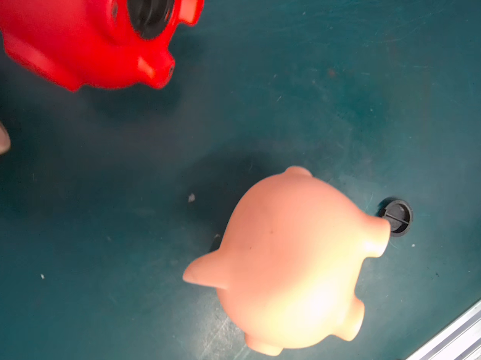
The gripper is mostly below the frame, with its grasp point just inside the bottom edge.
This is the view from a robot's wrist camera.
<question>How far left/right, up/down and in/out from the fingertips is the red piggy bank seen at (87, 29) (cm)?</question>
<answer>Should be 8.9 cm to the left, 10.6 cm up and 8.7 cm forward.</answer>
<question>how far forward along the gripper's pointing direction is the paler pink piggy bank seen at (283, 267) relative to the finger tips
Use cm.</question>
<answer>5.4 cm from the fingertips.</answer>
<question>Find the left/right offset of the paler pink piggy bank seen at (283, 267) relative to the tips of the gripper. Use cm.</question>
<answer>Approximately 0.8 cm to the right.</answer>
